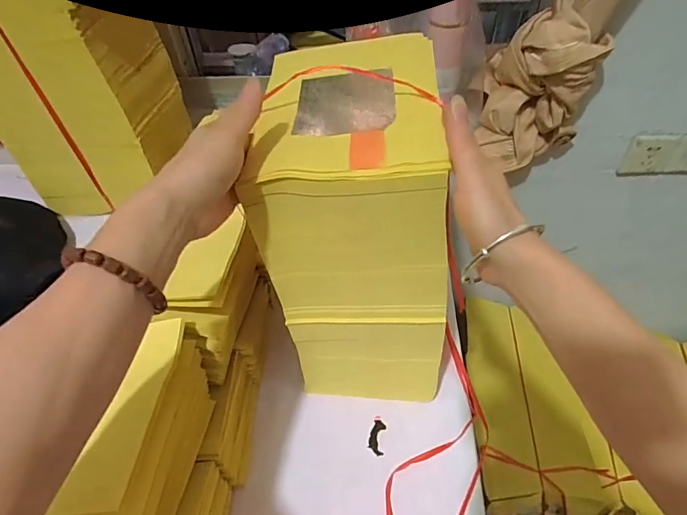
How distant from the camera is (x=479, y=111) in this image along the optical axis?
0.819 meters

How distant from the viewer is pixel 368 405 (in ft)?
1.740

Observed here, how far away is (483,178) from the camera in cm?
27.0

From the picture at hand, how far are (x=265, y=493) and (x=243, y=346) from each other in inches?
6.16

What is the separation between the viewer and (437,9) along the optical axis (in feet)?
2.294

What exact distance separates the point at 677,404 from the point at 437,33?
0.668 meters

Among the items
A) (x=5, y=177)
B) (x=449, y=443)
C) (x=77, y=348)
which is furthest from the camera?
(x=5, y=177)

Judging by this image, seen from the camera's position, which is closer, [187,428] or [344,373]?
[187,428]

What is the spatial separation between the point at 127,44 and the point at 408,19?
17.38 inches

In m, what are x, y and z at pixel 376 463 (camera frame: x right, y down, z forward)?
(0.037, 0.228, 0.487)

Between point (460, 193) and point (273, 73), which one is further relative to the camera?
point (273, 73)

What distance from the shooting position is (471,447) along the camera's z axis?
0.488 meters

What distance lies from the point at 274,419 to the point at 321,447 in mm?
64

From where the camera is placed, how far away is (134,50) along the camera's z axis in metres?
0.655

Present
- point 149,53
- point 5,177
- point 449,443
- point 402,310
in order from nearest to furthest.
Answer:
point 402,310 → point 449,443 → point 149,53 → point 5,177

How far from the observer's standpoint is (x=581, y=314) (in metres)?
0.247

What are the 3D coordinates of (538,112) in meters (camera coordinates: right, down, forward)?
(0.337, -0.251, 0.752)

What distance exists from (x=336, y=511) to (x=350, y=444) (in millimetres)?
70

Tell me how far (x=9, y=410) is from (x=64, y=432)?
2.7 cm

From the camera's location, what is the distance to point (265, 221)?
1.177 feet

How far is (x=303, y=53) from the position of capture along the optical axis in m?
0.486

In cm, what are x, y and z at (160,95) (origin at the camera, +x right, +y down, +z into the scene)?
(-29.3, -26.0, 72.1)
